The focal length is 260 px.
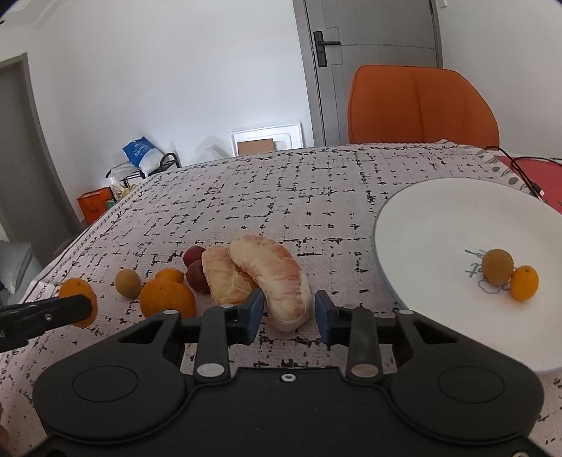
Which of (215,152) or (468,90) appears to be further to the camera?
(215,152)

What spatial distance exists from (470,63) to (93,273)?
1613 mm

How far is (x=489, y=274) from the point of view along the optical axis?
0.488 ft

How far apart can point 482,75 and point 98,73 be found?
257.5 cm

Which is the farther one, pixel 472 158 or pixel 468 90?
pixel 468 90

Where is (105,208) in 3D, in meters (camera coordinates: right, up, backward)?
(-1.666, 0.211, -1.956)

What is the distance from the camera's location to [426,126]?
63.9 cm

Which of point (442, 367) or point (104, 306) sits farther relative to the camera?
point (104, 306)

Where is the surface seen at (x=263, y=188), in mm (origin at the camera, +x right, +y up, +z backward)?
(-34, 58, -341)

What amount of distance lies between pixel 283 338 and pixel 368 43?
166.9 cm

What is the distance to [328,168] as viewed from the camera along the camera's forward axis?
1.201 ft

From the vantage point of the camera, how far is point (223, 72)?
1433 millimetres

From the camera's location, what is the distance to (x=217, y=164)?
0.48m

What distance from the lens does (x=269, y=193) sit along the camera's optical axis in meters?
0.32

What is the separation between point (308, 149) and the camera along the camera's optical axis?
46.0cm

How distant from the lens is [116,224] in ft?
1.15

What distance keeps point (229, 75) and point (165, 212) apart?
149.2 centimetres
